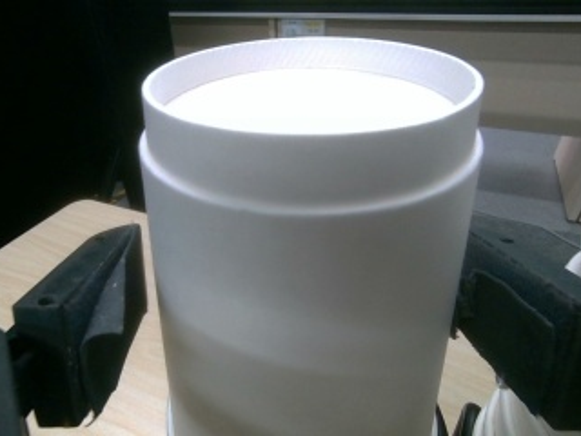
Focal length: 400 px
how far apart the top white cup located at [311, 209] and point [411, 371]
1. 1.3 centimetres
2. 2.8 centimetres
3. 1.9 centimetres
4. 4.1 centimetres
4
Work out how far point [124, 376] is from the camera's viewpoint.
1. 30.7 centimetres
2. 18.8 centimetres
1
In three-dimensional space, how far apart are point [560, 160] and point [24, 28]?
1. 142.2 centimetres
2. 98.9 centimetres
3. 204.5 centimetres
3
